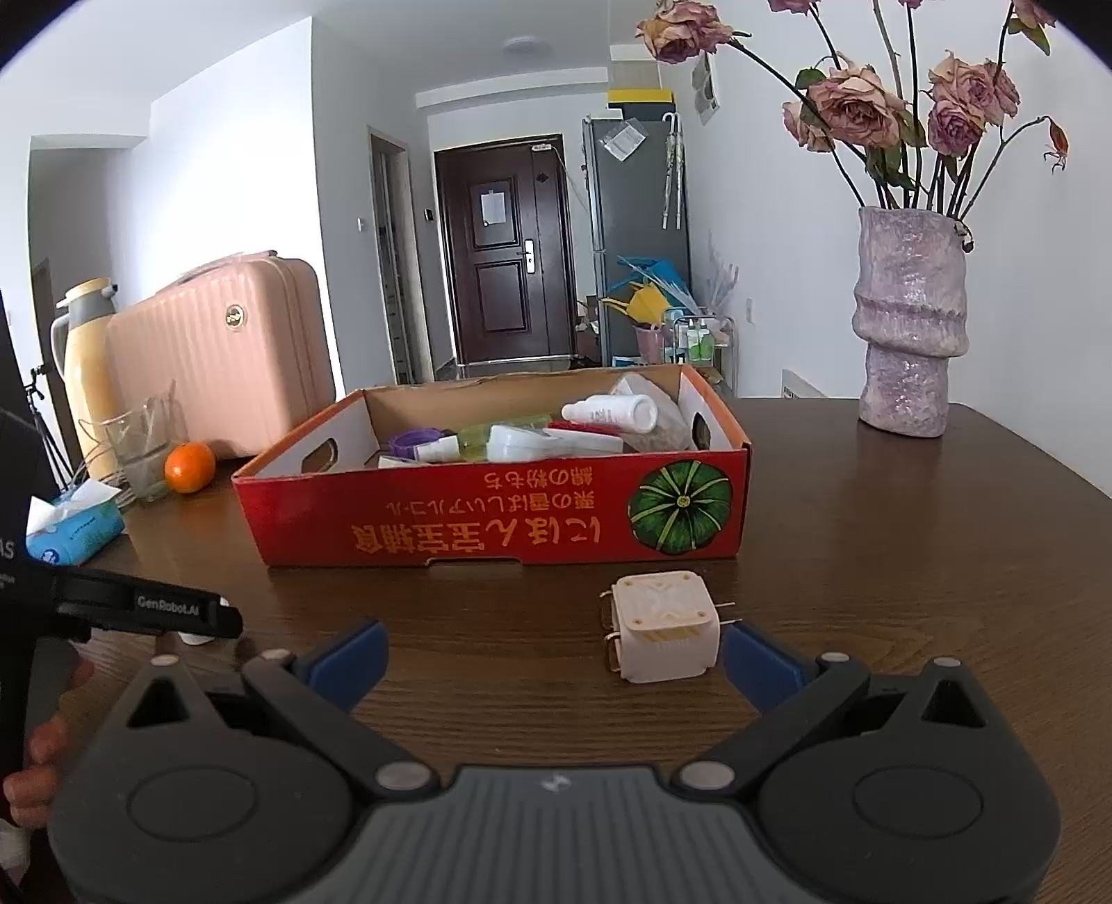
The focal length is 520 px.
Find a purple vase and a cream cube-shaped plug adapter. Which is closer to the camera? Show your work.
Purple vase: pixel (907, 327), depth ~ 40.8 cm
Cream cube-shaped plug adapter: pixel (664, 626), depth ~ 20.6 cm
Compare the depths: 20.6 < 40.8
Closer to the camera: cream cube-shaped plug adapter
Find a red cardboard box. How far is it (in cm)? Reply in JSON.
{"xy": [486, 528], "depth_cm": 30.0}
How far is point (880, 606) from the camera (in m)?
0.24
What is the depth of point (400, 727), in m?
0.20
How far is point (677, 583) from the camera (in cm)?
23.1
